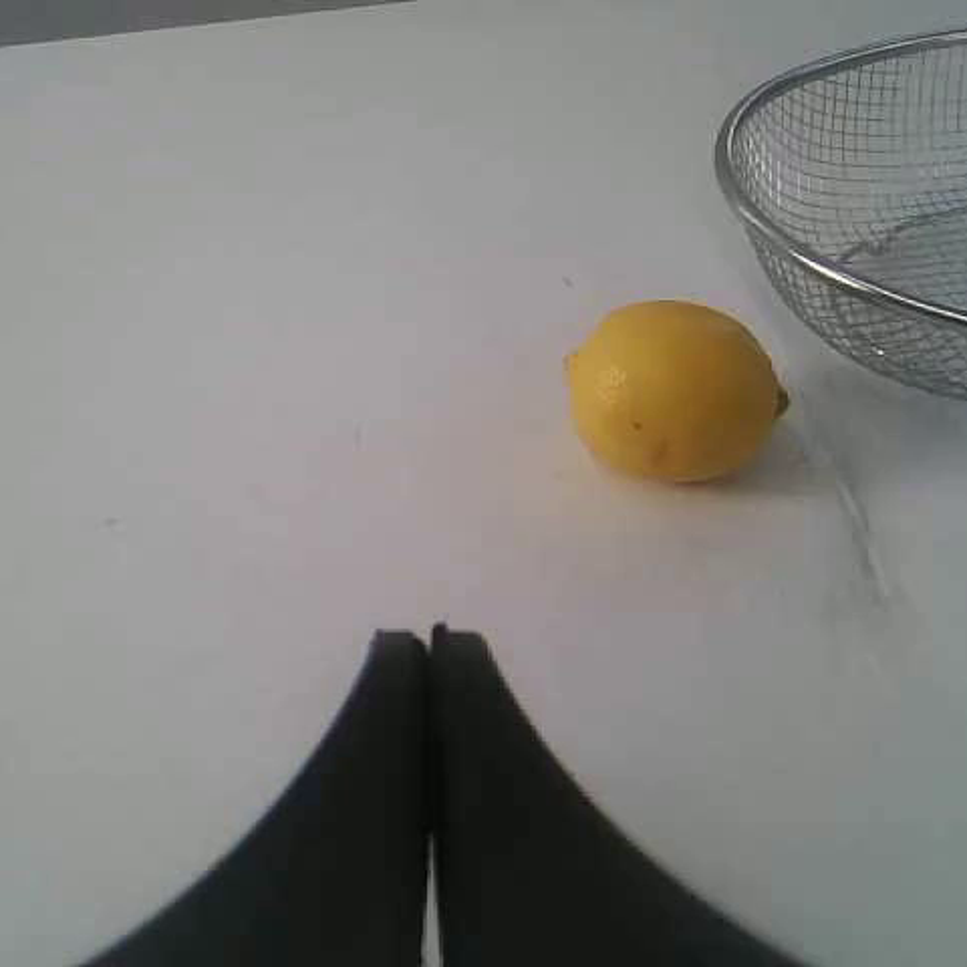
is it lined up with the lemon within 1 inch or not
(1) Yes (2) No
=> (2)
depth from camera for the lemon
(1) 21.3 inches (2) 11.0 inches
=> (2)
